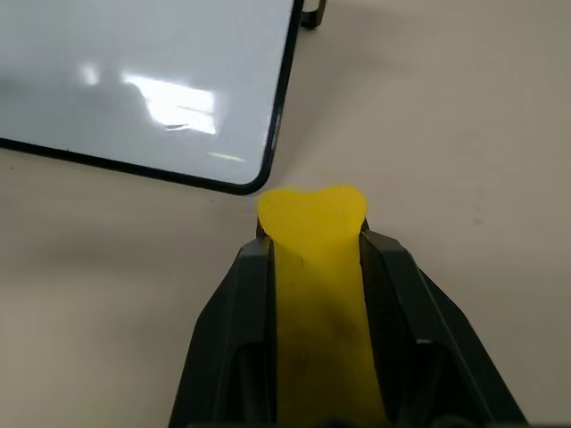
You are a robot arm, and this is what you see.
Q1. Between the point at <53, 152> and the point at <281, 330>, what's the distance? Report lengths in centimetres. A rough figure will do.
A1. I'd say 15 cm.

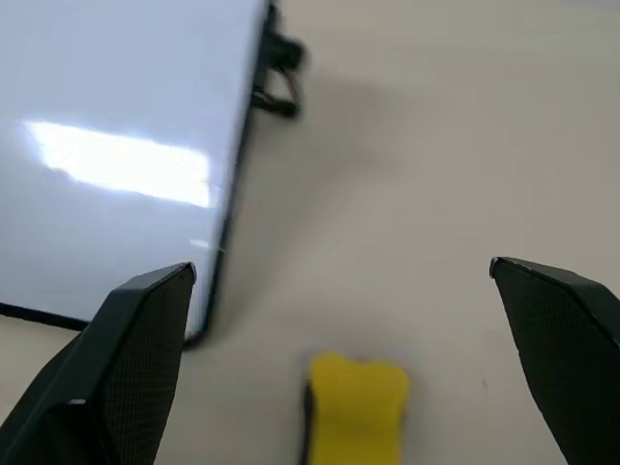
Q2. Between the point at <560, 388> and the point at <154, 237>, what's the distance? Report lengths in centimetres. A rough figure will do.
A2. I'd say 15 cm.

